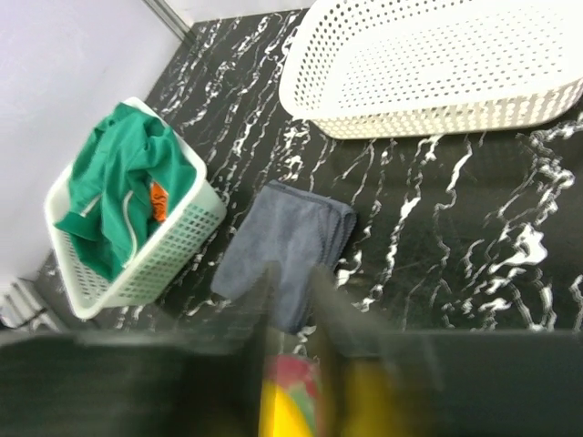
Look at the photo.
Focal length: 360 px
How much distance separates the camera from the surface at column 23, row 20?
696 millimeters
How much distance separates the camera from the surface at column 415, row 32?
505 millimeters
How much distance separates the camera from the surface at column 468, row 50?
450 millimeters
How much distance separates the camera from the surface at column 518, row 137?
379 millimeters
